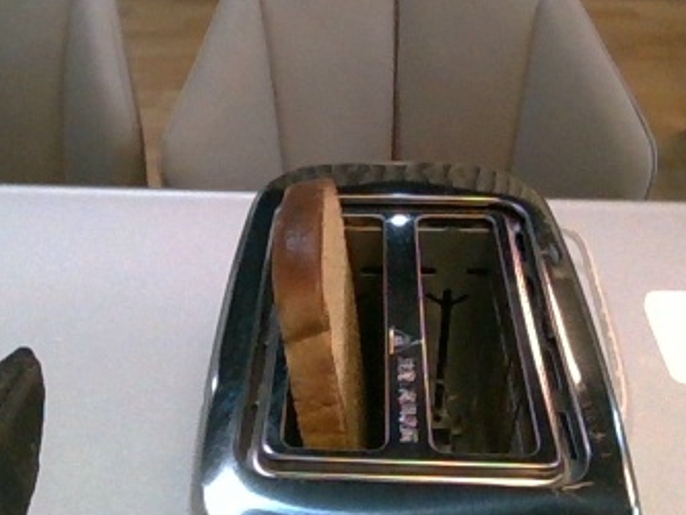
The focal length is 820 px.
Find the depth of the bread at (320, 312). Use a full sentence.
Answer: The z-distance from the camera to the bread at (320, 312) is 29.9cm.
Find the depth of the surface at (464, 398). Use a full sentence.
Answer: The z-distance from the camera to the surface at (464, 398) is 46.8cm.
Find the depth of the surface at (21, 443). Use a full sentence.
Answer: The z-distance from the camera to the surface at (21, 443) is 9.2cm.
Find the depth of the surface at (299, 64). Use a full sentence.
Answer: The z-distance from the camera to the surface at (299, 64) is 87.9cm.
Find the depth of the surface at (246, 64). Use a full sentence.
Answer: The z-distance from the camera to the surface at (246, 64) is 84.3cm.
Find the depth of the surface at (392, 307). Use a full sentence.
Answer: The z-distance from the camera to the surface at (392, 307) is 35.0cm.
